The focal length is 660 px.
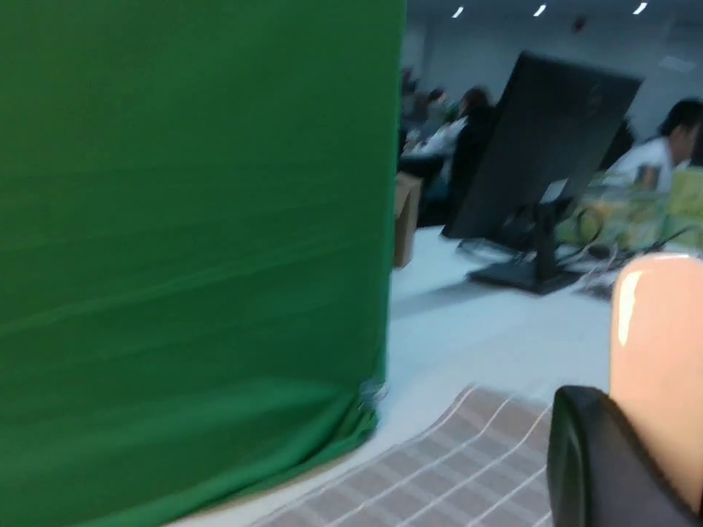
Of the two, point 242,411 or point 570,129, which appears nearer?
point 242,411

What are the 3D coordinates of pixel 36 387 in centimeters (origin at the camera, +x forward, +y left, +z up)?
(43.7, 20.3, -8.0)

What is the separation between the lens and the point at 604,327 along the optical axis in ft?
3.612

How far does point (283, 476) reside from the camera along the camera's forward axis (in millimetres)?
589

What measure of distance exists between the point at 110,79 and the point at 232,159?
0.102 meters

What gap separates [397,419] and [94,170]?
43.3 cm

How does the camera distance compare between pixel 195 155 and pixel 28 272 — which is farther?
pixel 195 155

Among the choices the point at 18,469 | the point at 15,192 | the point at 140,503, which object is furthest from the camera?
the point at 140,503

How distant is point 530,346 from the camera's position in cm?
98.6

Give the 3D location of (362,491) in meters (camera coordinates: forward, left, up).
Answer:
(0.588, -0.010, -0.203)

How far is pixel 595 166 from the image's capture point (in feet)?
4.650

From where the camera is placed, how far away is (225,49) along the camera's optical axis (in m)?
0.463

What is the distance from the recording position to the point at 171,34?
1.429ft

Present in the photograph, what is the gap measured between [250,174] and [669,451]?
431 millimetres

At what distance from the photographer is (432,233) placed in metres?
1.767

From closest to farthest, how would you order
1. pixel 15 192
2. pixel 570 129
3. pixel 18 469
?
pixel 15 192 < pixel 18 469 < pixel 570 129

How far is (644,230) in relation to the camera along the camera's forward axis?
1.696 m

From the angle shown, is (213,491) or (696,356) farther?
(213,491)

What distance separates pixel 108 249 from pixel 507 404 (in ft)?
1.525

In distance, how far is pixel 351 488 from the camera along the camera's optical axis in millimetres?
589

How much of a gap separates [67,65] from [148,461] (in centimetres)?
28.9

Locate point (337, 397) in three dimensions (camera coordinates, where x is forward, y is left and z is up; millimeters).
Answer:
(641, 13, -130)

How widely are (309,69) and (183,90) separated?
109 millimetres
